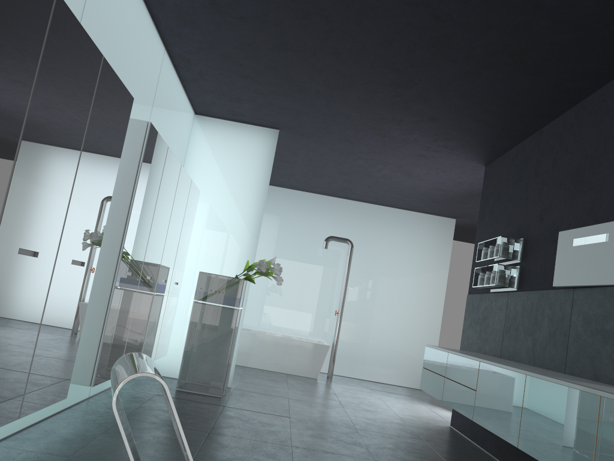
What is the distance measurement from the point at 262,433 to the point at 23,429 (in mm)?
2123

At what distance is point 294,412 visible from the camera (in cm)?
651

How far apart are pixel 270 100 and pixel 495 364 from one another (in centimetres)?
420

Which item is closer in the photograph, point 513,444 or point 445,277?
point 513,444

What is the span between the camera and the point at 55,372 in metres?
3.42

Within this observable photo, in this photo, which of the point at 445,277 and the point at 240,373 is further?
the point at 445,277

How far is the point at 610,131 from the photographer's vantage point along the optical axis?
477cm

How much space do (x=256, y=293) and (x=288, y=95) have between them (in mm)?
5687

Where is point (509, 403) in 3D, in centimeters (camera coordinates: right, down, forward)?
(158, 125, 413)

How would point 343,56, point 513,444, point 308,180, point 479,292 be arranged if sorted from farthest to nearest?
1. point 308,180
2. point 479,292
3. point 343,56
4. point 513,444

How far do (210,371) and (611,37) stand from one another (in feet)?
17.8

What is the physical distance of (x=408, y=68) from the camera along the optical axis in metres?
5.34

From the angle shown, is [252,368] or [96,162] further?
[252,368]

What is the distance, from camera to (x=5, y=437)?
12.3 ft

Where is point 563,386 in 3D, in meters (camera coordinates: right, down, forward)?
(1.65, 0.93, 3.43)

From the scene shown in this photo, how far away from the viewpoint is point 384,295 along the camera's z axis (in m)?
11.5

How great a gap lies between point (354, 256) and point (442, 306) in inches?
86.4

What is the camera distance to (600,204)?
15.5 ft

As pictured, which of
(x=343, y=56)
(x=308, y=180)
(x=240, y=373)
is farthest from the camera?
(x=308, y=180)

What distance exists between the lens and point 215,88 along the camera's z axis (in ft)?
22.1

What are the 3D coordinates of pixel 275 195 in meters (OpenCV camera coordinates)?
(-0.69, -1.02, 11.63)

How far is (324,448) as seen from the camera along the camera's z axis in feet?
16.4

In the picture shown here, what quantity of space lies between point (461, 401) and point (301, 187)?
6998 mm
